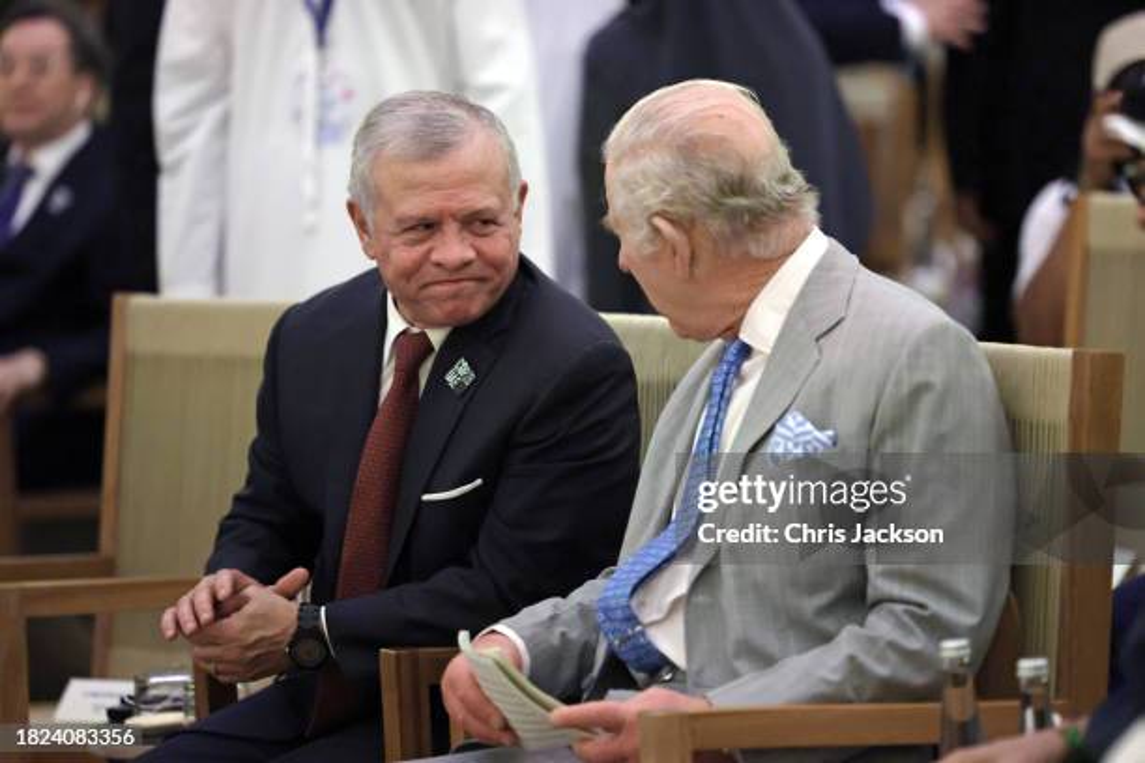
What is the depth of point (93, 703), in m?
9.484
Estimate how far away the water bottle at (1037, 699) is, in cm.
623.0
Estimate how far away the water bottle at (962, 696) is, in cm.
622.3
